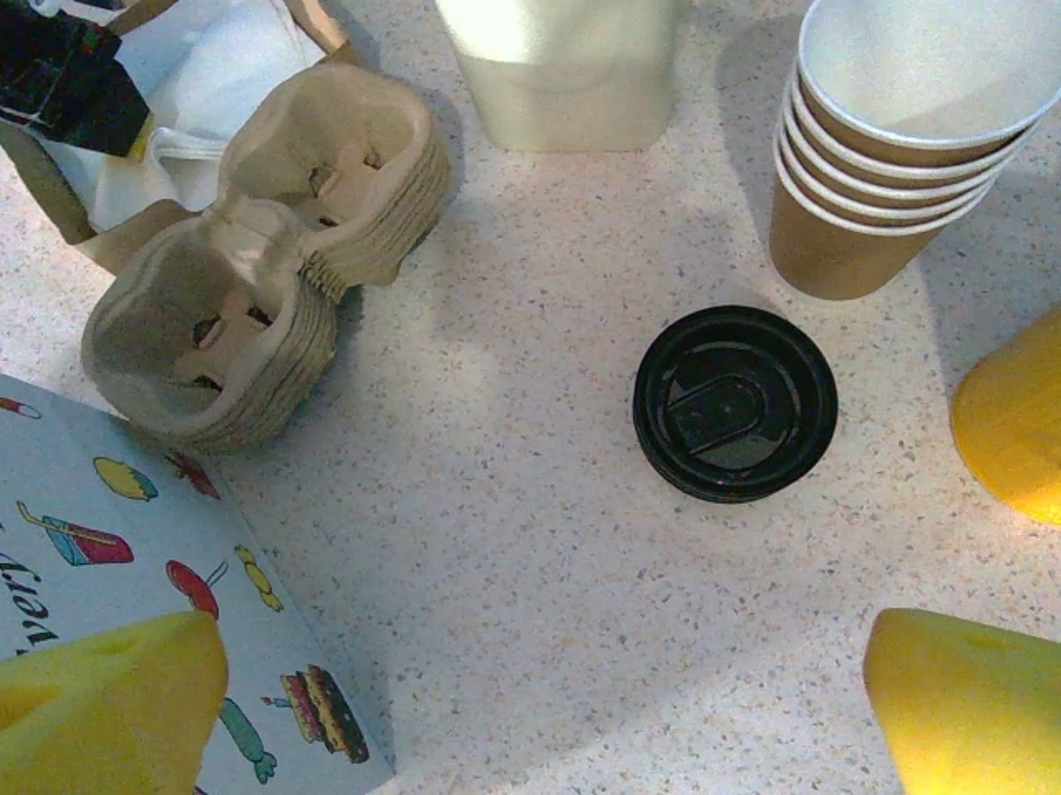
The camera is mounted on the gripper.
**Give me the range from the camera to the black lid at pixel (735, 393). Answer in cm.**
30.9 cm.

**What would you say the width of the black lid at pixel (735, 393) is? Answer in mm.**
89 mm.

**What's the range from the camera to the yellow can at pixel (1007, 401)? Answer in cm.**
26.7 cm.

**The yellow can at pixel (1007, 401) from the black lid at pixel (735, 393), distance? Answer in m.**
0.109 m.

